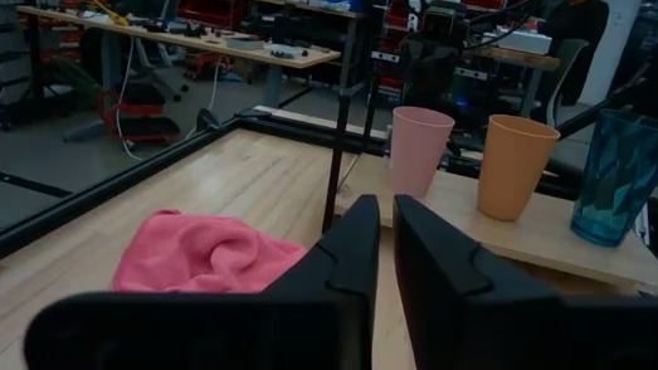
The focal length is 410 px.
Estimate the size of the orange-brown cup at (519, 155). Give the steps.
Physical size ~ 13.7 cm
Edge pixels: (507, 221), (526, 118)
Apparent size = sqrt((526 - 507)**2 + (221 - 118)**2) = 105 px
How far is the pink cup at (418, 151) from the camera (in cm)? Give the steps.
Physical size ~ 6.7 cm
Edge pixels: (392, 150), (443, 153)
Apparent size = sqrt((443 - 392)**2 + (153 - 150)**2) = 51 px
Distance from the camera = focal length * physical size / apparent size = 410 * 6.7 / 51 = 53.9 cm
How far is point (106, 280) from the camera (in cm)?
37.4
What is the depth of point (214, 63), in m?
3.751
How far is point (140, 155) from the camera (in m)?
2.400
